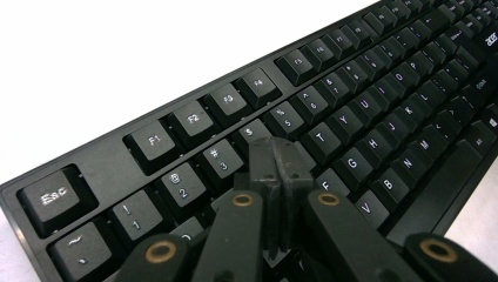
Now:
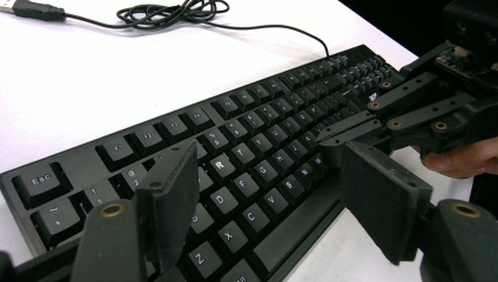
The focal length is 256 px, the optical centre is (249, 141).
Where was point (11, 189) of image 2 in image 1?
[16, 209]
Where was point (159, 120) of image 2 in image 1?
[205, 92]
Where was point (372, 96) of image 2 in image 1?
[490, 39]
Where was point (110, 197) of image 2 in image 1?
[150, 219]
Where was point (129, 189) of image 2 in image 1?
[176, 204]
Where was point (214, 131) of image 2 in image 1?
[283, 105]
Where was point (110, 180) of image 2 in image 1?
[148, 191]
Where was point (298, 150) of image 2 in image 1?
[398, 130]
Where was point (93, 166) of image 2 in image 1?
[122, 168]
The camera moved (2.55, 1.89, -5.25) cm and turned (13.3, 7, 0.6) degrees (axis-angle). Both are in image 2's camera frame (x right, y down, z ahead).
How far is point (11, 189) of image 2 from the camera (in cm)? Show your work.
Match in image 1: (16, 209)
Lens distortion: small
Without the rotation = (16, 209) rotated by (-13.3, -7, -0.6) degrees = (-79, 297)
Disparity in y = 297 - 189 = 108 px
Pixels from centre = 297 - 141 = 156 px
Depth = (focal length * move down - pixels from centre * move ahead) / disparity = (256 * 1.89 - 156 * (-5.25)) / 108 = (483.84 - (-819)) / 108 = 1302.84 / 108 = 12.1 cm
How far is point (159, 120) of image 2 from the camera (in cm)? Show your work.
Match in image 1: (205, 92)
Lens distortion: small
Without the rotation = (205, 92) rotated by (-13.3, -7, -0.6) degrees = (173, 152)
Disparity in y = 152 - 120 = 32 px
Pixels from centre = 152 - 141 = 11 px
Depth = (focal length * move down - pixels from centre * move ahead) / disparity = (256 * 1.89 - 11 * (-5.25)) / 32 = (483.84 - (-57.75)) / 32 = 541.59 / 32 = 16.9 cm
